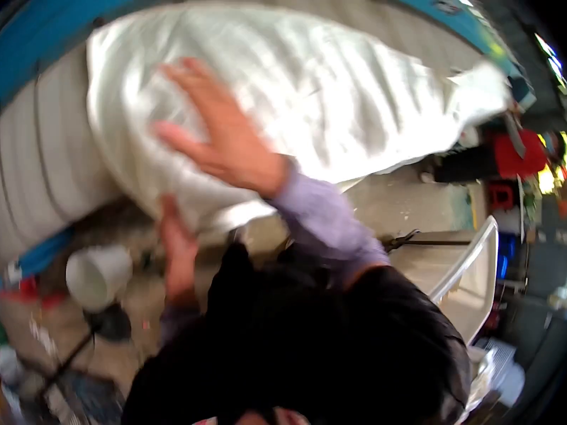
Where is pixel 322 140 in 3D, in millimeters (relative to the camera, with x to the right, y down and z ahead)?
(69, -126, 362)

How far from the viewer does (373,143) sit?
0.39 metres

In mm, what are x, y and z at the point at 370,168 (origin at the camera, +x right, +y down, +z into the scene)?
(180, -91, 417)

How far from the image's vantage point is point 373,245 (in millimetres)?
295

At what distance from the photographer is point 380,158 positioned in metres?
0.41

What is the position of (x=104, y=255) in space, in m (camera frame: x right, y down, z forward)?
(-0.742, 0.178, 0.665)

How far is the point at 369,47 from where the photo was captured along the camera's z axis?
31.7cm

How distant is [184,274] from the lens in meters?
0.32

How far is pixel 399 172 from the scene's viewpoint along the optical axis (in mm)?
1526

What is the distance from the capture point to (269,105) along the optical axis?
0.29 m

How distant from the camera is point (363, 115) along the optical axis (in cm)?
35.4

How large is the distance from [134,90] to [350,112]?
0.35 metres

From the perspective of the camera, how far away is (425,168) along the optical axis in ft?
5.19

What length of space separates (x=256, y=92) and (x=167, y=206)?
0.21 m
